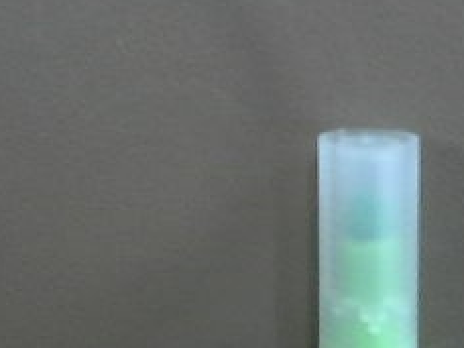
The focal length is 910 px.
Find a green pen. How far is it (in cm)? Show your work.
Location: (368, 166)
Edges: (319, 327), (415, 327)
Span in the image = 415 - 319 = 96 px
Physical span ≈ 1.5 cm
Distance = focal length * physical span / span in the image = 910 * 1.5 / 96 = 14.2 cm
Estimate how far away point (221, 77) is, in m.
0.147
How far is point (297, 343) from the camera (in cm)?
15.2
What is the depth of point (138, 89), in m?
0.147
